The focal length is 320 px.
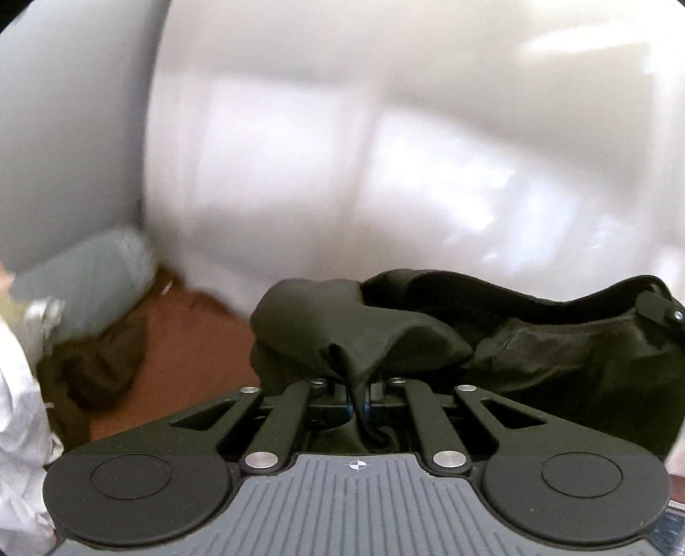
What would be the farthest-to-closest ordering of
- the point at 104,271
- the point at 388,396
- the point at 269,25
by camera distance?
the point at 104,271
the point at 269,25
the point at 388,396

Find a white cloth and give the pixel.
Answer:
[17,406]

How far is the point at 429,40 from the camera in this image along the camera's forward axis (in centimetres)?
32.1

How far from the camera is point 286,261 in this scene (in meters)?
0.567

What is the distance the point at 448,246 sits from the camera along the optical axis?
1.520ft

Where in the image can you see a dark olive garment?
[534, 341]

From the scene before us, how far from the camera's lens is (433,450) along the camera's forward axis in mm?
62

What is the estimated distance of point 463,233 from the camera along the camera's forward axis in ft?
1.458

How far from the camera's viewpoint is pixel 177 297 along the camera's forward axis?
634 mm

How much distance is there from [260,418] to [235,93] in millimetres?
558

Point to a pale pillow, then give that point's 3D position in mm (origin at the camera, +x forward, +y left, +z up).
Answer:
[85, 282], at (438, 512, 18)

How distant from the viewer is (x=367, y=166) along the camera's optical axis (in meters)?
0.449

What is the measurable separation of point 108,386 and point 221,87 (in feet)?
1.766

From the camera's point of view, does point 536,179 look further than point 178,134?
No

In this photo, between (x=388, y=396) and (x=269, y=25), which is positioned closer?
(x=388, y=396)

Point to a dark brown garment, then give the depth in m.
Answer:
(94, 368), 0.351 m

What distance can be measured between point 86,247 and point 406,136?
635 mm

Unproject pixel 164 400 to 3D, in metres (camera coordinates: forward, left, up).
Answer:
(0.427, 0.312, -0.175)

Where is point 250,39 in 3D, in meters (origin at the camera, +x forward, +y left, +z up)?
(0.383, 0.177, 0.423)

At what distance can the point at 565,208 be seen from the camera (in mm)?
366

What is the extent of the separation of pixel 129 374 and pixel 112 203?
397 millimetres
